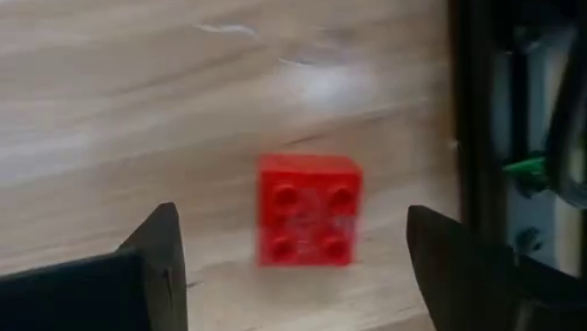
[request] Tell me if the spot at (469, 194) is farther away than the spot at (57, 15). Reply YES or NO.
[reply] YES
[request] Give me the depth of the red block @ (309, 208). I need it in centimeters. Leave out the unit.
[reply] 11.5
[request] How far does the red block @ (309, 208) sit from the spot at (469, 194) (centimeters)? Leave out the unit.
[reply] 6.9
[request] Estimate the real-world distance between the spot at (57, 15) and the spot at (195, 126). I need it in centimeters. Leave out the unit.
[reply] 5.0
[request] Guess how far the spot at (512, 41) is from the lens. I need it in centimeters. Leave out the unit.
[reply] 12.0
